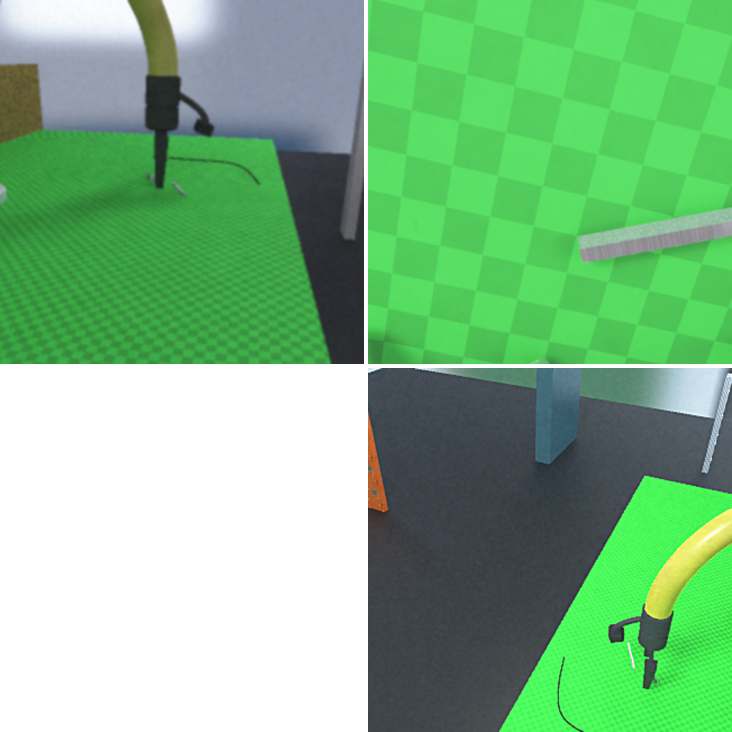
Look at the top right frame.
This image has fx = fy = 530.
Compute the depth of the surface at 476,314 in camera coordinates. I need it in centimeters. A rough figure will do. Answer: About 12 centimetres
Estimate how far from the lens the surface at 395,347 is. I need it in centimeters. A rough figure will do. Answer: About 13 centimetres
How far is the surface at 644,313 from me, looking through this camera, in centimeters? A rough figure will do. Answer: About 12 centimetres
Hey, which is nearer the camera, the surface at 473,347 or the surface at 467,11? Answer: The surface at 467,11
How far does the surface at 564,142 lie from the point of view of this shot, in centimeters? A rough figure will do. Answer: About 11 centimetres
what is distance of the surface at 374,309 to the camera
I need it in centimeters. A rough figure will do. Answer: About 12 centimetres
